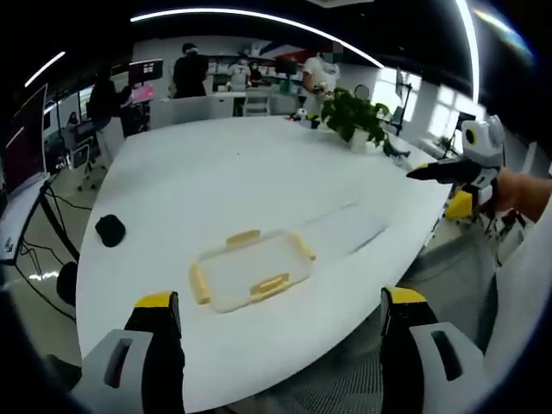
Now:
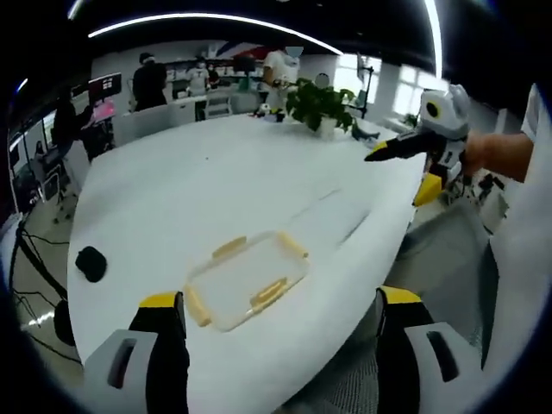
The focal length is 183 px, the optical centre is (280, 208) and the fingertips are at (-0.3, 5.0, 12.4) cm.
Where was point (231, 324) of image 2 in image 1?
[228, 307]
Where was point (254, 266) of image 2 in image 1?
[262, 258]
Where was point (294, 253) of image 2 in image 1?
[302, 254]
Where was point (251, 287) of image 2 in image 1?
[254, 277]
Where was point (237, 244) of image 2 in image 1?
[251, 236]
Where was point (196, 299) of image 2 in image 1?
[200, 279]
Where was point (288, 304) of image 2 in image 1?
[289, 300]
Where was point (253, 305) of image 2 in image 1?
[252, 294]
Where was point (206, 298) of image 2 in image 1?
[210, 280]
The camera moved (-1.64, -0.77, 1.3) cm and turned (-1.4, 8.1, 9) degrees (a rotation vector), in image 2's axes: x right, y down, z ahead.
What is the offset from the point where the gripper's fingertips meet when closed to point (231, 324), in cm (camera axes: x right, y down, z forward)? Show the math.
Same point in image 1: (228, 307)
Lens distortion: too large to triangulate
Estimated depth ~ 20.3 cm
Right of the camera ~ -6.5 cm
Down from the camera ~ 15.6 cm
From the fingertips = (right, down, depth) - fingertips = (-6.5, 15.6, 20.3) - (-0.3, 5.0, 12.4) = (-6.2, 10.6, 7.9) cm
Between the fingers? no
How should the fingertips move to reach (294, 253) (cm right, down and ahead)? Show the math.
Same point in image 1: (302, 254)
Lens distortion: too large to triangulate
Estimated depth ~ 31.0 cm
Right of the camera ~ 2.4 cm
Down from the camera ~ 7.8 cm
From the fingertips = (right, down, depth) - fingertips = (2.4, 7.8, 31.0) - (-0.3, 5.0, 12.4) = (2.7, 2.8, 18.6) cm
Between the fingers? no
